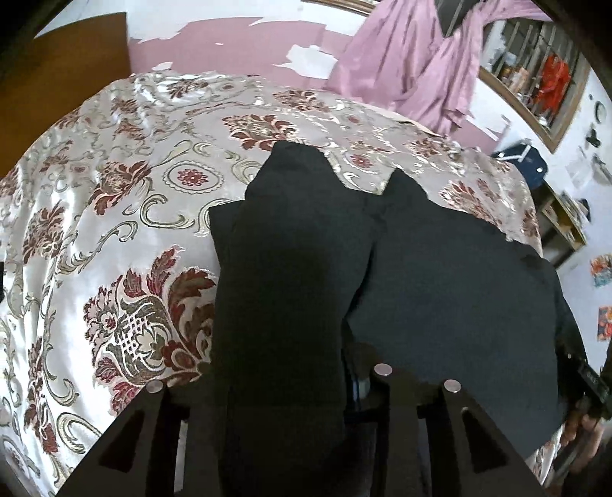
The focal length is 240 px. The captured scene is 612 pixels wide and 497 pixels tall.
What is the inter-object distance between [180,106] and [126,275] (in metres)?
0.701

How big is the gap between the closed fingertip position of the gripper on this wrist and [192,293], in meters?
0.103

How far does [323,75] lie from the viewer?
0.807 m

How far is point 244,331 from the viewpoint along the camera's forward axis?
99mm

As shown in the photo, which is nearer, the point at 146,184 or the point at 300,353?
the point at 300,353

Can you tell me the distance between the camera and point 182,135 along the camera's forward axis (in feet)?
1.019

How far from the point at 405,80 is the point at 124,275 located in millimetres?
1186

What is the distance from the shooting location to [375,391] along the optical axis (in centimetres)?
7.4

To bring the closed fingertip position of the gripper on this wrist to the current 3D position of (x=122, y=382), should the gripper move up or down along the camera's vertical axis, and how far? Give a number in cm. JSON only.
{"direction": "down", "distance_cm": 5.7}

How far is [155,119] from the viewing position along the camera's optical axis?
49.5cm

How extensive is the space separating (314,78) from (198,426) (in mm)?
1194

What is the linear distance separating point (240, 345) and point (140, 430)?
0.185ft

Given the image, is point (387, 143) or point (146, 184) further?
point (387, 143)

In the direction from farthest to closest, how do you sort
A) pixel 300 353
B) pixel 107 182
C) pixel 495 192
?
pixel 495 192 → pixel 107 182 → pixel 300 353

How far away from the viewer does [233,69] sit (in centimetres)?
78.1

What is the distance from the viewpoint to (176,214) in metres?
0.215

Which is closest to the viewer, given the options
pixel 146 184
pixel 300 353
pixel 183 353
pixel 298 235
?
pixel 300 353

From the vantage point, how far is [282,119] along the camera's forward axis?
42.7 centimetres

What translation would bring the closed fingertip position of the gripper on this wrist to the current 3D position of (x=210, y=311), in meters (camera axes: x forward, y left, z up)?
(0.047, 0.074, -0.002)

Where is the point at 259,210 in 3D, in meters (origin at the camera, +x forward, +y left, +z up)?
(0.135, 0.026, 0.033)

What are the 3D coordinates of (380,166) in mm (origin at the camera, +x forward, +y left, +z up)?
(419, -154, 199)

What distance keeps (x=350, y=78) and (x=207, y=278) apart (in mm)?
1076

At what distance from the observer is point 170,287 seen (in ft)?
0.571

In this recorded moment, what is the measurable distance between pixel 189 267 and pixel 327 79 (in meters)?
1.088

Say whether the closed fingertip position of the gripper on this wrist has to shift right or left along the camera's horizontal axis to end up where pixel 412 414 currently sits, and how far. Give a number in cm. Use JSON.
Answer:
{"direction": "right", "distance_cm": 3.4}

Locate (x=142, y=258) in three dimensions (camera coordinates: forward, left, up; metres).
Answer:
(0.181, 0.147, 0.007)

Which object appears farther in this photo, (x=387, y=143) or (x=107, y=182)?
(x=387, y=143)
